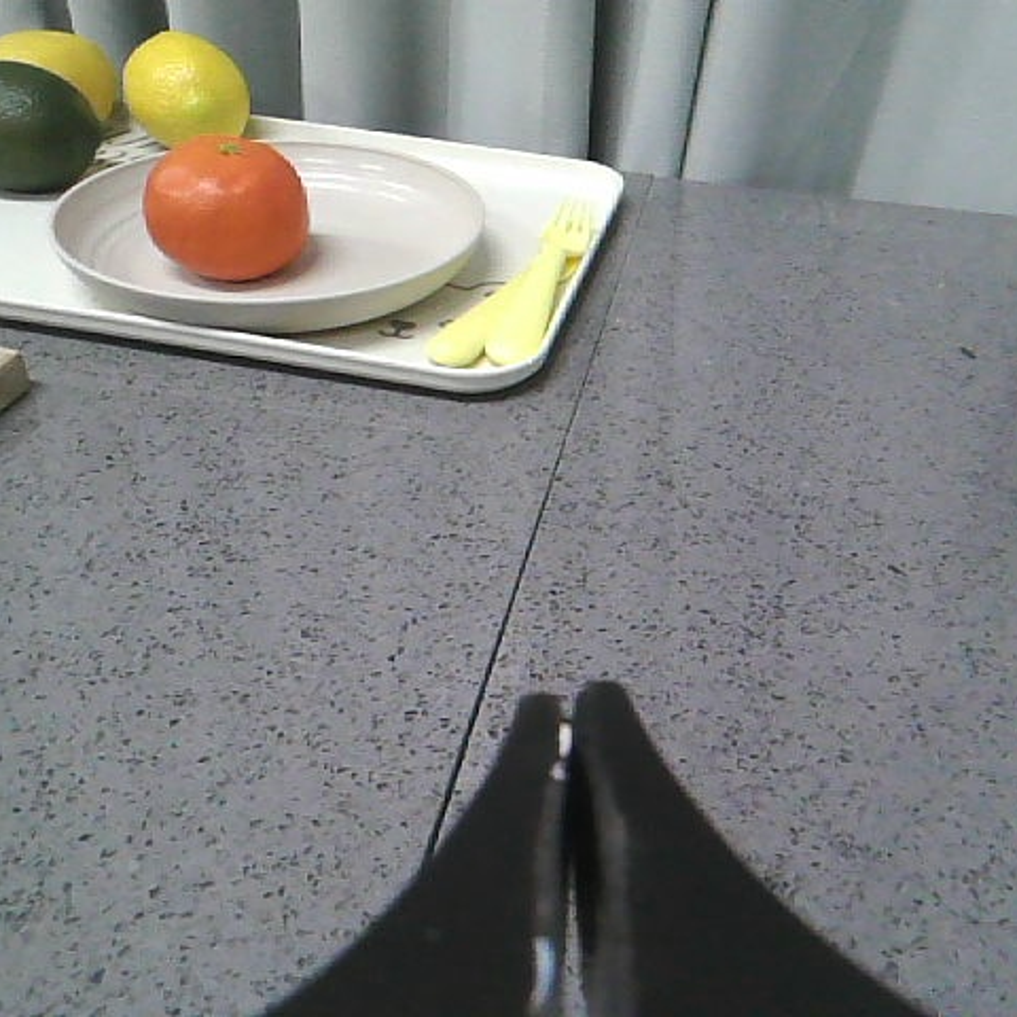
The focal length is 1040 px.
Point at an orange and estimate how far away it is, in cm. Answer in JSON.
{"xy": [225, 200], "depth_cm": 45.4}
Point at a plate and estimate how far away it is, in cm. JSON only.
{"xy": [395, 223], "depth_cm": 55.8}
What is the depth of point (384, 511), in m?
0.37
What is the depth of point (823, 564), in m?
0.36
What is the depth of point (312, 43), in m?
0.66
